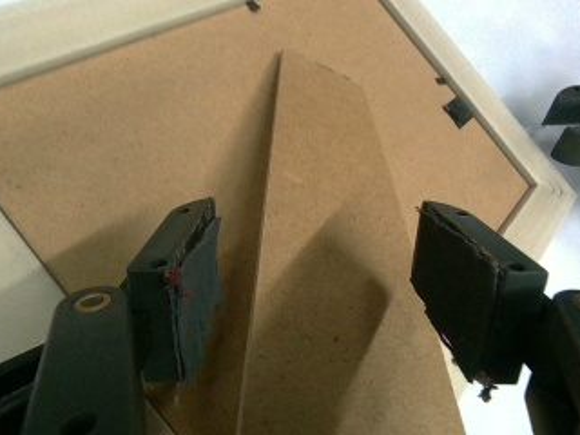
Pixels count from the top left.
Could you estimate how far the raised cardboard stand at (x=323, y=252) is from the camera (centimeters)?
9.7 cm

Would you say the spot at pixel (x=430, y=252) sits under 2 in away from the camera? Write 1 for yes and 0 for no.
0

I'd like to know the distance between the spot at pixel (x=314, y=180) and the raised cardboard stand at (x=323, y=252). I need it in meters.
0.027 m

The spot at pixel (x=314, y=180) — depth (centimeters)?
11.6 cm

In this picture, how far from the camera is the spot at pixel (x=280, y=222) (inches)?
3.8 in

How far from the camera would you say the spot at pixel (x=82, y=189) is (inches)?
4.6 in

